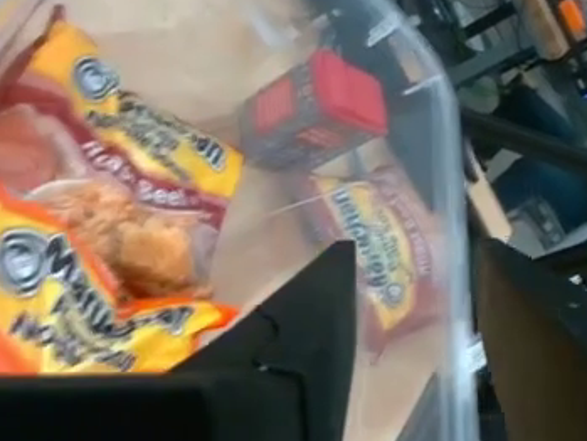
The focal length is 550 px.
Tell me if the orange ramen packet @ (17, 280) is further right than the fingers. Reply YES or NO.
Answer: NO
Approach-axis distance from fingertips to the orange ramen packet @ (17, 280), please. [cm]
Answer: roughly 6.0 cm
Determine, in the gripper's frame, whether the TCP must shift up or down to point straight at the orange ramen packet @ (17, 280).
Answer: down
